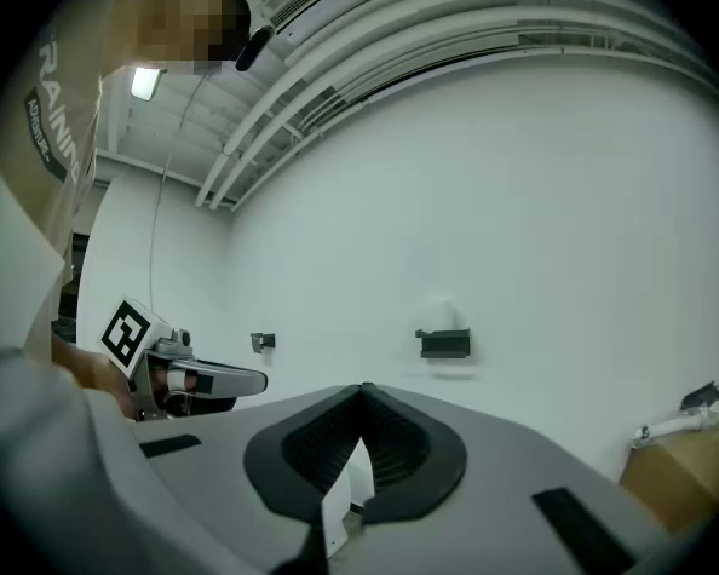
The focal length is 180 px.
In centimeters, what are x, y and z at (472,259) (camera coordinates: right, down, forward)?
(39.2, -9.9, 57.2)

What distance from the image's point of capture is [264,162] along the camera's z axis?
5.424 ft

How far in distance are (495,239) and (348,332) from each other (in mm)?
696

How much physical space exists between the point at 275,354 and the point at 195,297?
3.888 feet

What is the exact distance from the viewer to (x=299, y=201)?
3.820 ft

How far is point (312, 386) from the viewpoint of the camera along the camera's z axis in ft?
2.89

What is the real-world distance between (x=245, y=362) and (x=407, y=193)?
1665 mm

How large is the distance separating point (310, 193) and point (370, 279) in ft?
2.51

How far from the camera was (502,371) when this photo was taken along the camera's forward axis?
467 mm

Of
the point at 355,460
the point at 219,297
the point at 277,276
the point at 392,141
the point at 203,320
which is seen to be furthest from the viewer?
the point at 219,297

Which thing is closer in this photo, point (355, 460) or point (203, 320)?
point (355, 460)

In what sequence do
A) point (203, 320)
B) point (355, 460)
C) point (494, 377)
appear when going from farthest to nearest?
point (203, 320)
point (355, 460)
point (494, 377)

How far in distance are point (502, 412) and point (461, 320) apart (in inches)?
13.87

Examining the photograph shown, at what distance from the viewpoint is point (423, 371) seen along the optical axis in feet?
2.00

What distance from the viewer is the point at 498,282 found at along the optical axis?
518mm

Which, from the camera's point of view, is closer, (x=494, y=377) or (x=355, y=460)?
(x=494, y=377)

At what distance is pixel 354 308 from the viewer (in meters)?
0.81

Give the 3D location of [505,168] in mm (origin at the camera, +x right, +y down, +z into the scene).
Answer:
(560, -464, 522)

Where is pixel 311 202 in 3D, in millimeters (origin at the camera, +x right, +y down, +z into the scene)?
(-303, -537, 1087)

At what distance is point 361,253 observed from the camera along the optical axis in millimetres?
824

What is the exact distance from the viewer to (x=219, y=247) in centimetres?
176.7

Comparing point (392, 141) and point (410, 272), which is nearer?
point (410, 272)

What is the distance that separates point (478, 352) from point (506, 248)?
1.194ft
